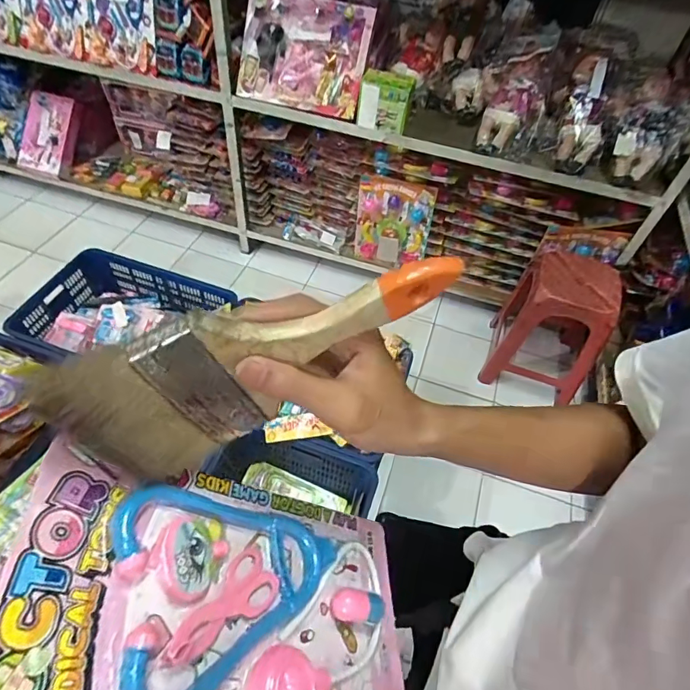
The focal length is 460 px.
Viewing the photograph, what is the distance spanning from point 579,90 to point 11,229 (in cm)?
248.1

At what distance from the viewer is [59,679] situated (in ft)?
0.674

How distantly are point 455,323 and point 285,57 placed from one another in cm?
120.5

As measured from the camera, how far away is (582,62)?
4.611ft

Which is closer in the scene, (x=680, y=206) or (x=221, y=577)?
(x=221, y=577)

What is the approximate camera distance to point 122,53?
164.1cm

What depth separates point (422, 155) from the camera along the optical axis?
1602 mm

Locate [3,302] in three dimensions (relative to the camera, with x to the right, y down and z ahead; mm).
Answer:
(-1449, -183, 1927)

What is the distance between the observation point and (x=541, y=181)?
1.522 m

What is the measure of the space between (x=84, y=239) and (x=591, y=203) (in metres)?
2.229

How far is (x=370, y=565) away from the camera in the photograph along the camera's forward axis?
388 mm

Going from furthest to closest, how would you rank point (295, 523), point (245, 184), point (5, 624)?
point (245, 184) → point (295, 523) → point (5, 624)

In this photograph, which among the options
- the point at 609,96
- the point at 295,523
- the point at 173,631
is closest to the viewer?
the point at 173,631

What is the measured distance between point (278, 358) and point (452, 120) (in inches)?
67.42

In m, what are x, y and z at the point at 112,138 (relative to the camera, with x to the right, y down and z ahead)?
(-1.191, -1.058, 2.311)

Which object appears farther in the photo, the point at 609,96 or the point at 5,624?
the point at 609,96

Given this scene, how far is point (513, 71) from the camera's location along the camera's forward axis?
4.888 ft

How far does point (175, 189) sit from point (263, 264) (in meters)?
0.547

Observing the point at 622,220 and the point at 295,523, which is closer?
the point at 295,523

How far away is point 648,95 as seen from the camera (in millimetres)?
1421

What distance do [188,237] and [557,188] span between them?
1599mm

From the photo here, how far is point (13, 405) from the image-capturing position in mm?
1127

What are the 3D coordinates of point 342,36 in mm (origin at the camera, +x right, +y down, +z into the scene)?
(-8, -1022, 1491)
